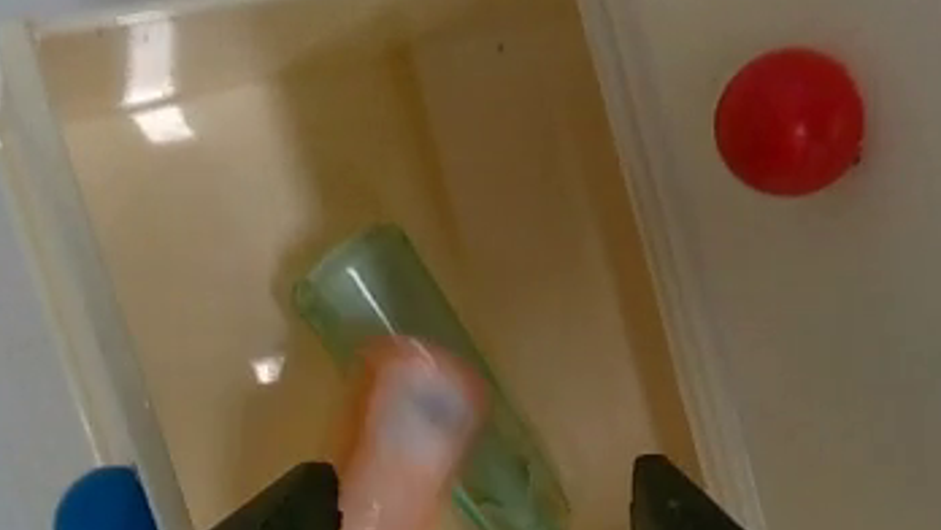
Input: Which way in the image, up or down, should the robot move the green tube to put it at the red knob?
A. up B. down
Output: A
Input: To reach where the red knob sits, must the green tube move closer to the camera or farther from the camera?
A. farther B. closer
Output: B
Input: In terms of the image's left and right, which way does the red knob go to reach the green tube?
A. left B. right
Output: A
